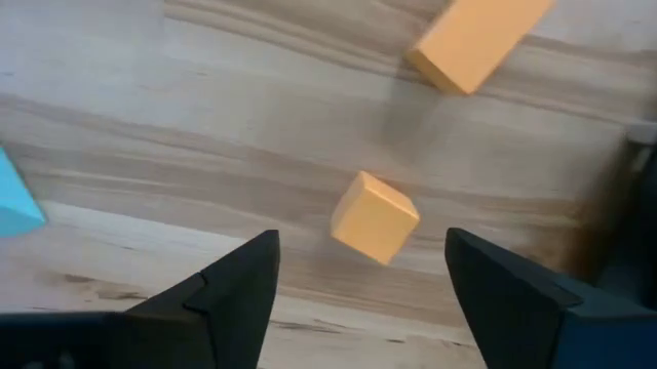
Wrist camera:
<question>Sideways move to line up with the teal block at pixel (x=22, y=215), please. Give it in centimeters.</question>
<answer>left: 17.8</answer>
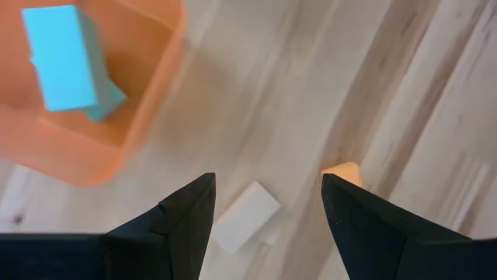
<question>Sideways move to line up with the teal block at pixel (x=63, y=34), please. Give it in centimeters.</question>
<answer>left: 12.3</answer>
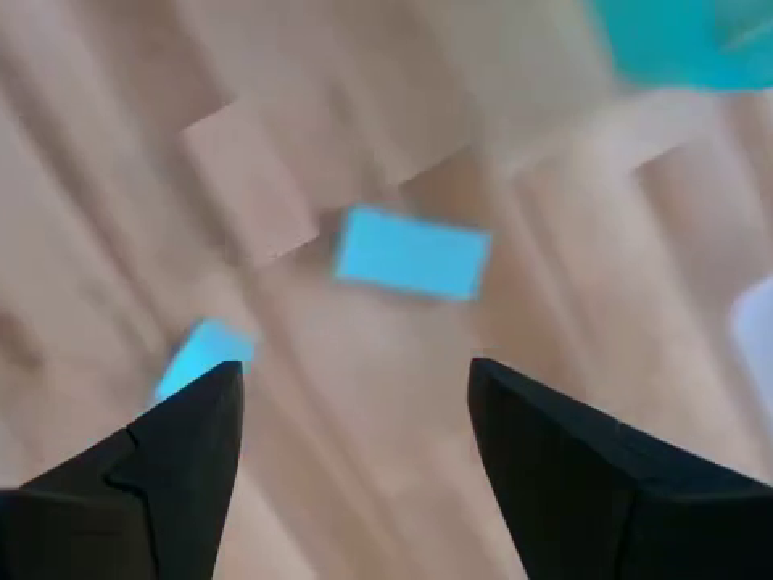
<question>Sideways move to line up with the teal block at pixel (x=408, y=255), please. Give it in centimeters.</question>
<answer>right: 3.0</answer>
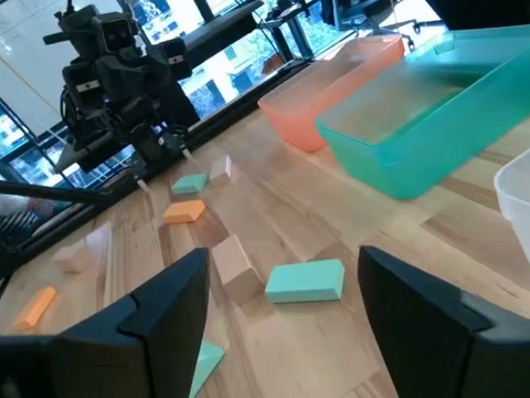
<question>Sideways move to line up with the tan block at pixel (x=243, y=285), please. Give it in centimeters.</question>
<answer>left: 2.1</answer>
